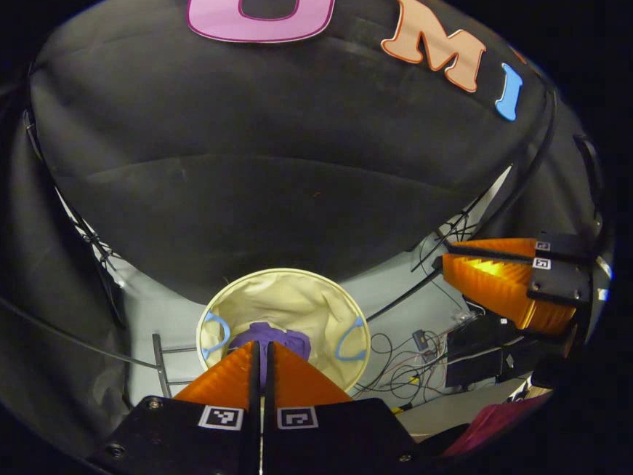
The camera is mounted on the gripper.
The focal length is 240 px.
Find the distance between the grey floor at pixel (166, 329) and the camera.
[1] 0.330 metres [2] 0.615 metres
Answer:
2
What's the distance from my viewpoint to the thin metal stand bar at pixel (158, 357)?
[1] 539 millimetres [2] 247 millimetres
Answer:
1
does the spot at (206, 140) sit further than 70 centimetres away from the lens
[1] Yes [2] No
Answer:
2
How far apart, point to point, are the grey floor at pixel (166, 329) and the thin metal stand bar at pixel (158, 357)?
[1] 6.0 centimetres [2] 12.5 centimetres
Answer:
2
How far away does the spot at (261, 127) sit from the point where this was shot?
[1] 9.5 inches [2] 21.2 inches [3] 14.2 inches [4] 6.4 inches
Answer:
3
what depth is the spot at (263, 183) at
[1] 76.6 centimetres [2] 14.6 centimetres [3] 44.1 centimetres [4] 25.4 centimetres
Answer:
3
